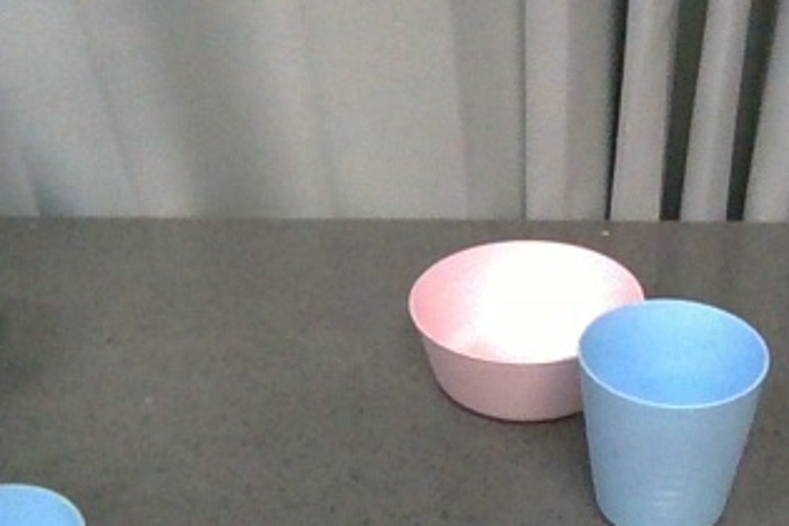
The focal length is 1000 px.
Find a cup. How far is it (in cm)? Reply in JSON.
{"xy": [675, 369], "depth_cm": 44.2}
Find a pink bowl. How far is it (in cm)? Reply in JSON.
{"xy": [502, 309], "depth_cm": 56.1}
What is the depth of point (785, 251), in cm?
63.8
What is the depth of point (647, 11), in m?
0.591
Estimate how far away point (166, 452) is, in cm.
48.2
